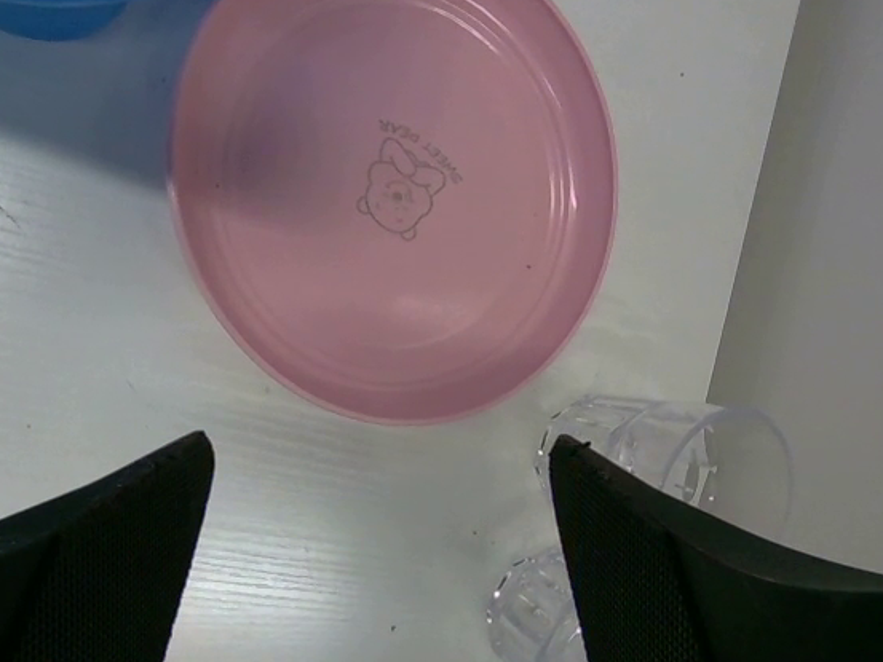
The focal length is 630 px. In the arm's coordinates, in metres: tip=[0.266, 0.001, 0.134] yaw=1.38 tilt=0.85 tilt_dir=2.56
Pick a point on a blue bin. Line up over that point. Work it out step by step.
Blue bin: pixel (35, 13)
Spot straight below the gripper: (287, 392)
Error right in the picture ≈ -0.080 m
Error up in the picture ≈ 0.130 m
Picture right, in the arm's axes = (cos(yaw), sin(yaw)) = (cos(1.38), sin(1.38)) = (0.190, 0.982)
Picture up, in the arm's axes = (-sin(yaw), cos(yaw)) = (-0.982, 0.190)
Move = error right × picture right + error up × picture up = -0.080 × (0.190, 0.982) + 0.130 × (-0.982, 0.190) = (-0.143, -0.054) m
Target = tip + move = (0.266, 0.001) + (-0.143, -0.054) = (0.123, -0.053) m
Distance to move = √((-0.143)² + (-0.054)²) = 0.153 m
Lined up to begin with (within 0.02 m)? 0.153 ≥ 0.02, so no
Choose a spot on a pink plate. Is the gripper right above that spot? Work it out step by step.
Pink plate: pixel (395, 168)
Spot straight below the gripper: (287, 392)
Error right in the picture ≈ 0.053 m
Error up in the picture ≈ 0.093 m
Picture right, in the arm's axes = (cos(yaw), sin(yaw)) = (cos(1.38), sin(1.38)) = (0.190, 0.982)
Picture up, in the arm's axes = (-sin(yaw), cos(yaw)) = (-0.982, 0.190)
Move = error right × picture right + error up × picture up = 0.053 × (0.190, 0.982) + 0.093 × (-0.982, 0.190) = (-0.081, 0.070) m
Target = tip + move = (0.266, 0.001) + (-0.081, 0.070) = (0.185, 0.071) m
Distance to move = √((-0.081)² + 0.070²) = 0.107 m
Lined up (within 0.02 m)? 0.107 ≥ 0.02, so no
